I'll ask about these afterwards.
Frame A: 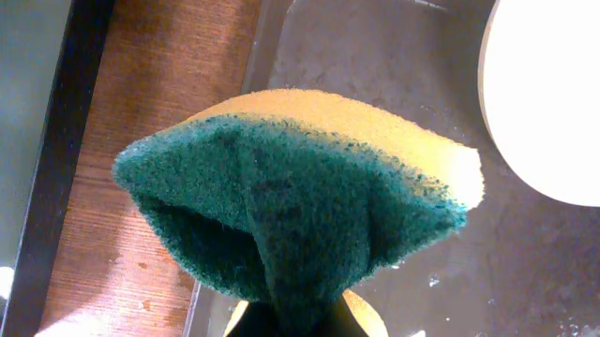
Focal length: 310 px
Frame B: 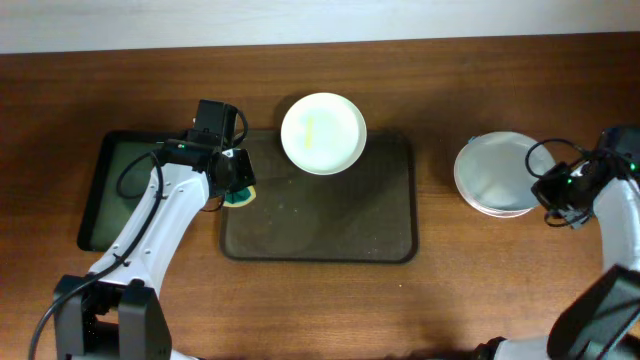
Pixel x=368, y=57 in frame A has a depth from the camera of 191mm.
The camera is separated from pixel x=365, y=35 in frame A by 189mm.
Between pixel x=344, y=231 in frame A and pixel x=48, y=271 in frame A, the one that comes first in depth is pixel x=344, y=231 in frame A.
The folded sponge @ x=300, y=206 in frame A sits 59mm from the camera.
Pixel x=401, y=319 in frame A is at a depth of 214mm.
